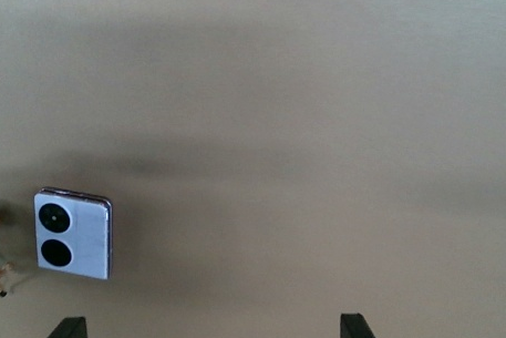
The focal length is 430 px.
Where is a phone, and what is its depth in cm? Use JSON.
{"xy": [74, 219], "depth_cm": 40.3}
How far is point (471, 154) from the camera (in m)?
0.349
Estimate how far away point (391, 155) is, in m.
0.359
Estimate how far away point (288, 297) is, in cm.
42.3
